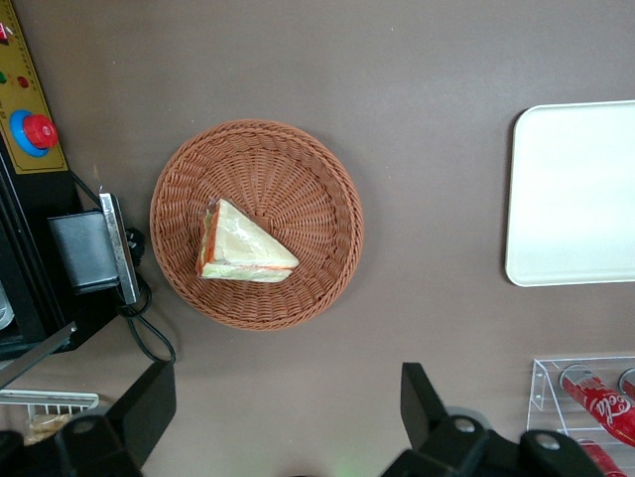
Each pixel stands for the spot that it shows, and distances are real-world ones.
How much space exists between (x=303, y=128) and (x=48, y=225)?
0.36m

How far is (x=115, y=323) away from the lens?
2.032 ft

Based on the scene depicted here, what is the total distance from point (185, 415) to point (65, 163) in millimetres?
446

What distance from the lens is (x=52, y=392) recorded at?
646 millimetres

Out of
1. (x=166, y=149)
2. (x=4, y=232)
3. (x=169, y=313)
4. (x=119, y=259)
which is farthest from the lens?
(x=169, y=313)

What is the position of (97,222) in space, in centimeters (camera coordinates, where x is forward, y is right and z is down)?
(51.9, -30.2, -2.9)

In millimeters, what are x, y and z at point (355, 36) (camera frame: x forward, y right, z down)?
(515, 48, -279)

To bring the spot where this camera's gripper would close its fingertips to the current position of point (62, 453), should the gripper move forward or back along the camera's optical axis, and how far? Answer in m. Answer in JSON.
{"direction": "back", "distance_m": 0.069}

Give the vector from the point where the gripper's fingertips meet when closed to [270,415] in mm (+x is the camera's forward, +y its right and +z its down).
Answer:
(497, -74, 244)

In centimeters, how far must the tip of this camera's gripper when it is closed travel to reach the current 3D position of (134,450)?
6.6

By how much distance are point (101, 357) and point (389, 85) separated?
0.62 m

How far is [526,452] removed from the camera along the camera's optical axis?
94 mm

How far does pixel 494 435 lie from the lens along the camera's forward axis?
106mm

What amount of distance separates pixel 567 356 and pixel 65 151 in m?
0.84

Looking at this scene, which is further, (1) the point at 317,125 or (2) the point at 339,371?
(2) the point at 339,371

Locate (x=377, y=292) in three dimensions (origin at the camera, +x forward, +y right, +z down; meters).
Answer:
(0.604, 0.090, 0.077)

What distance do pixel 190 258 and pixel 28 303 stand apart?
200 mm

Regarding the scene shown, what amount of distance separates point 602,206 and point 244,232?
52.4 cm

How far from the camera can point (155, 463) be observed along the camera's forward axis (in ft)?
2.25

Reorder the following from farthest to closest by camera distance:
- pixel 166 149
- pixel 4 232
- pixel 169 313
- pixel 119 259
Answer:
1. pixel 169 313
2. pixel 166 149
3. pixel 119 259
4. pixel 4 232

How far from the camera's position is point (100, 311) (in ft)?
1.81

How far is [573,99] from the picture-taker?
532 millimetres

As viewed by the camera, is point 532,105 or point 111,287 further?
point 111,287

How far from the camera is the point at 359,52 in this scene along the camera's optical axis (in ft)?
1.70

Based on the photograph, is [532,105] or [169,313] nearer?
[532,105]

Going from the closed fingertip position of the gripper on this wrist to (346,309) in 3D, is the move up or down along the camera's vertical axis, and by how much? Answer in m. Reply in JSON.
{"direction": "down", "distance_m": 0.052}

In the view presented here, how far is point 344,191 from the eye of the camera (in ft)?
1.67
